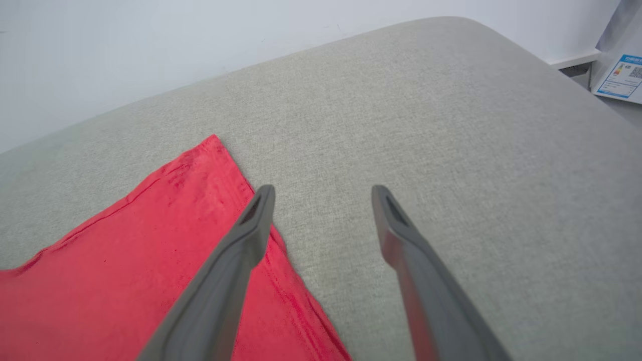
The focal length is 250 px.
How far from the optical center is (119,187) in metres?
0.26

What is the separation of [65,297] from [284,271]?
18.9 cm

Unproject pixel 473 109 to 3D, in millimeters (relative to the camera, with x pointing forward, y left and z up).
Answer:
(226, -143, 64)

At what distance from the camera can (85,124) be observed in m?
0.41

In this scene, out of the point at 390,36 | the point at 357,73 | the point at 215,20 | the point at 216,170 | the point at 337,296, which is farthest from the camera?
the point at 215,20

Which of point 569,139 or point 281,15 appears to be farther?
point 281,15

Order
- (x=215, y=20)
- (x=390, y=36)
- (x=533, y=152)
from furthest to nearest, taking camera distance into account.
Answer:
(x=215, y=20) → (x=390, y=36) → (x=533, y=152)

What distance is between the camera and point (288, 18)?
0.50 meters

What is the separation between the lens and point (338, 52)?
1.158 ft

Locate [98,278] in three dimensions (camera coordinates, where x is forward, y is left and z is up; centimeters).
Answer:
(19.3, 18.2, -8.3)

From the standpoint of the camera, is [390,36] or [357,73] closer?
[357,73]

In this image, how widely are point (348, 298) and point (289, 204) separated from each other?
8.2 centimetres

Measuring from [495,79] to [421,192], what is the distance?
166mm

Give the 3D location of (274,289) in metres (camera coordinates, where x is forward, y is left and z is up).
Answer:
(0.164, 0.031, -0.076)

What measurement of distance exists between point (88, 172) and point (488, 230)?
0.42 metres

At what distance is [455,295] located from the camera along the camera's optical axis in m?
0.06

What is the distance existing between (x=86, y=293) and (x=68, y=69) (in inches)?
23.25

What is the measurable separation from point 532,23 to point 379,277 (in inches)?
29.36

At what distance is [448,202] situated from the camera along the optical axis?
0.580 feet

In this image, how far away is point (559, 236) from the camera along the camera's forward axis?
0.15 metres

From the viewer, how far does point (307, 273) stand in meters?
0.17

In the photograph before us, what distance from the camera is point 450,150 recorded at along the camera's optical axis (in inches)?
7.96

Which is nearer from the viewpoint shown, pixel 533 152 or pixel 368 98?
pixel 533 152
